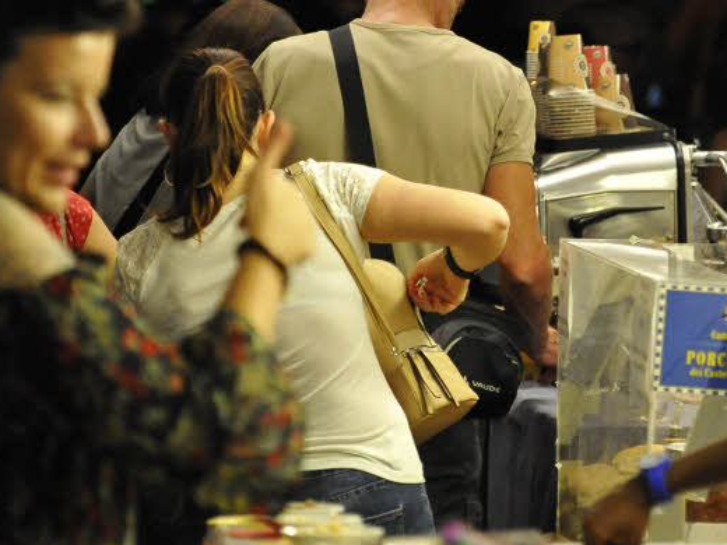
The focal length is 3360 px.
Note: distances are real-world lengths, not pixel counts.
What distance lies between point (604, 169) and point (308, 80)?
141 centimetres

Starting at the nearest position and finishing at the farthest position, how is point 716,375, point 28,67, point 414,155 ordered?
point 28,67 → point 716,375 → point 414,155

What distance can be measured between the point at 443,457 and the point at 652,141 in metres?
1.85

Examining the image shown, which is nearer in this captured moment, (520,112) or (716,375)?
(716,375)

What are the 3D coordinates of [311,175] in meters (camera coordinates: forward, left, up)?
(6.90, 0.11, 0.20)

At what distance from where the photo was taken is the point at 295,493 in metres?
6.79

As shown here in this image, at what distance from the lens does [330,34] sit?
885 cm

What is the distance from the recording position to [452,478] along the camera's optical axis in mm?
8458

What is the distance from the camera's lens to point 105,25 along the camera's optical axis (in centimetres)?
351

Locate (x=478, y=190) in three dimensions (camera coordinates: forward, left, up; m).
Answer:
(9.07, -0.31, 0.22)

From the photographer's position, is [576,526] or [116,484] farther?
[576,526]

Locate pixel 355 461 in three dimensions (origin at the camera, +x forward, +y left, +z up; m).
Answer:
(6.66, 0.02, -0.38)

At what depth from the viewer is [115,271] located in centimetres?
698

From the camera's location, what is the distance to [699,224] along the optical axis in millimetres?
10206

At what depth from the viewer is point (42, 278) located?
130 inches

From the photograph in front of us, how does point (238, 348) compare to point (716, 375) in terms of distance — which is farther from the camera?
point (716, 375)

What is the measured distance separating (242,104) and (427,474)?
6.51 feet

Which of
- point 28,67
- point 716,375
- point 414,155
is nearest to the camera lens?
point 28,67

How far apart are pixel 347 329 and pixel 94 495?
3.10 metres

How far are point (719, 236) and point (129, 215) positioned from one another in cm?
164

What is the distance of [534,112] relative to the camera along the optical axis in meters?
9.20

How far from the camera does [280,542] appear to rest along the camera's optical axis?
485cm

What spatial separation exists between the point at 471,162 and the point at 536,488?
1123 mm
